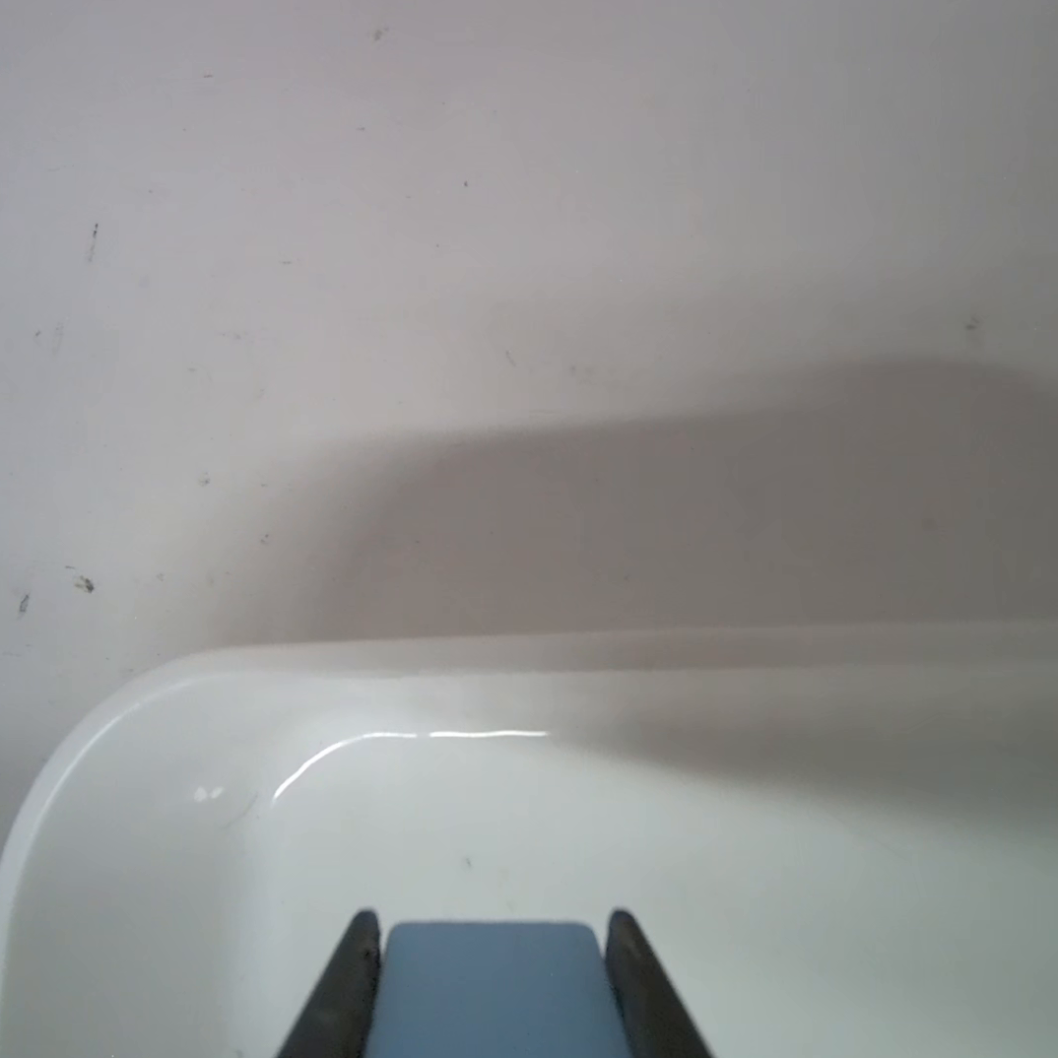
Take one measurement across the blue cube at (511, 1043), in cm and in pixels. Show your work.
True span ≈ 2.9 cm
Opposite edges: (365, 1043), (627, 1043)
Span in the image = 627 − 365 = 262 px
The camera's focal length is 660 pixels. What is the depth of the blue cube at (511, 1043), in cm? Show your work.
Distance from the camera = focal length × true span ÷ span in the image = 660 × 2.9 ÷ 262 = 7.3 cm
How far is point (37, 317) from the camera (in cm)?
22.9
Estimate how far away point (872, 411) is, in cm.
15.7
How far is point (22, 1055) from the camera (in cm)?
12.0
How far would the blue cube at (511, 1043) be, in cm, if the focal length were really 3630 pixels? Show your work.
Distance from the camera = focal length × true span ÷ span in the image = 3630 × 2.9 ÷ 262 = 40.2 cm
